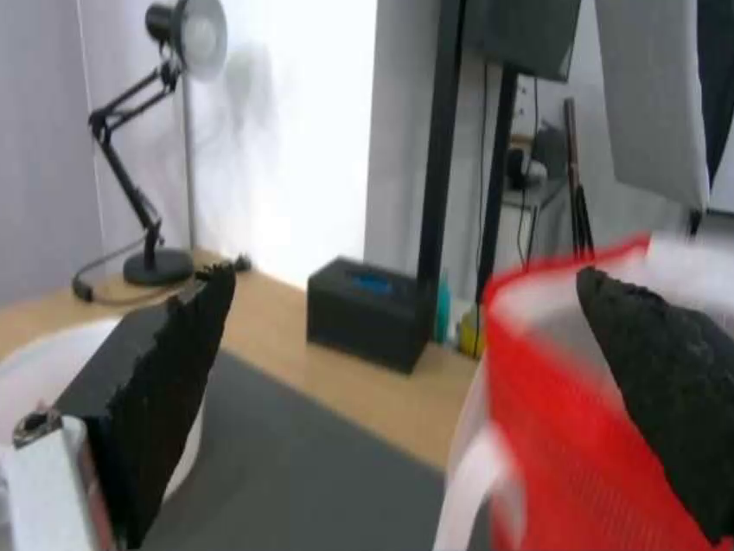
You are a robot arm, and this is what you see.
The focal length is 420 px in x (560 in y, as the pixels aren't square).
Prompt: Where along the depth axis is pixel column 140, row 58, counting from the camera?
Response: Roughly 107.7 cm.

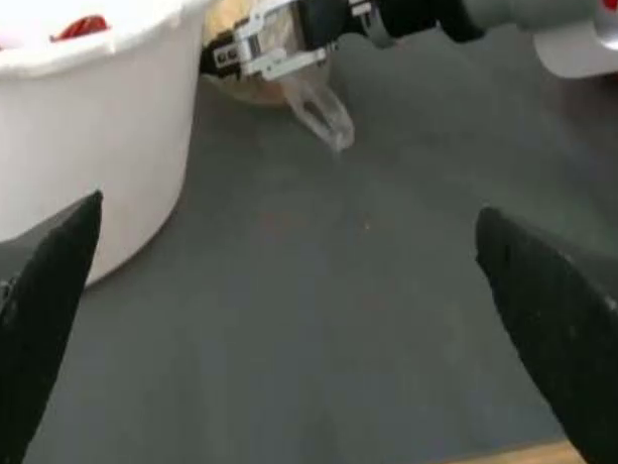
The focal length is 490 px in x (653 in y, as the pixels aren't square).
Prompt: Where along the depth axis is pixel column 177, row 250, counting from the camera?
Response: Roughly 23.9 cm.

